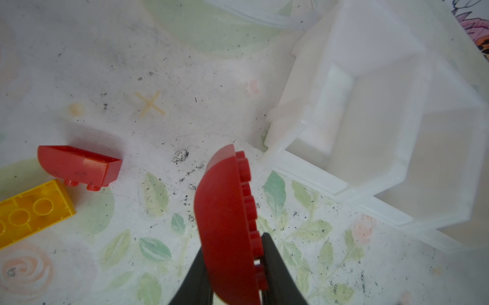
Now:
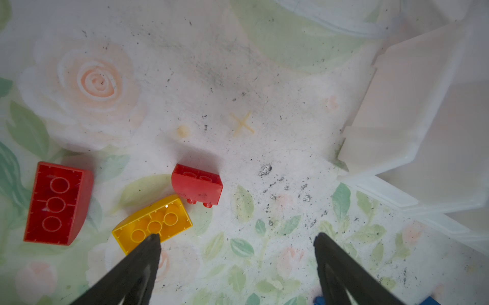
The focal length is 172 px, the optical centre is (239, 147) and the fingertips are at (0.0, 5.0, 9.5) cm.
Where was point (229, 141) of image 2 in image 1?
[135, 122]
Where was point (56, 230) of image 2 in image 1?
out of view
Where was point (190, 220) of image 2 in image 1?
[69, 208]
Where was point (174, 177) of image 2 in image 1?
[41, 151]
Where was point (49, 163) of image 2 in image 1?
out of view
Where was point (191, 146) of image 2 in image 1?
[87, 126]
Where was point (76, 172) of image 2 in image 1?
out of view
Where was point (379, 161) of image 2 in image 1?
[285, 132]
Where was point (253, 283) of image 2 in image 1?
[171, 297]
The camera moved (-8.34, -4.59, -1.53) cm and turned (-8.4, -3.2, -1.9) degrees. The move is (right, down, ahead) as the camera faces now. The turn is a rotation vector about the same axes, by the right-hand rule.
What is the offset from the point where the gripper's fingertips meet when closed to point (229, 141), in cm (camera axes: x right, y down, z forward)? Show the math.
Same point in image 1: (135, 122)
Lens distortion: small
With the camera's turn undone = (135, 122) rotated by (8.4, 3.2, 1.9) degrees = (146, 93)
Disparity in x = 146 - 229 = -83 px
Pixels from centre = 146 - 239 = -93 px
Depth = (focal length * move right - pixels from centre * move ahead) / disparity = (172 * (-8.34) - (-93) * (-1.53)) / (-83) = (-1434.48 - 142.29) / (-83) = -1576.77 / (-83) = 19.0 cm
Right of the camera = (x - centre x) * depth / focal length = (229 - 239) * 19.0 / 172 = -1.1 cm
Down from the camera = (y - centre y) * depth / focal length = (141 - 147) * 19.0 / 172 = -0.7 cm
Offset = (right, down, depth) - fingertips = (-1.1, -0.7, 19.0) - (0.0, 5.0, 9.5) = (-1.1, -5.7, 9.5) cm
Between the fingers? no
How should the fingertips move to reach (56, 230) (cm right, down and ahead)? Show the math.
Same point in image 1: out of view, so can't triangulate
Depth ~ 14.4 cm
Right of the camera ~ -15.3 cm
Down from the camera ~ 6.6 cm
Offset = (right, down, depth) - fingertips = (-15.3, 6.6, 14.4) - (0.0, 5.0, 9.5) = (-15.3, 1.6, 4.9) cm
Between the fingers? no
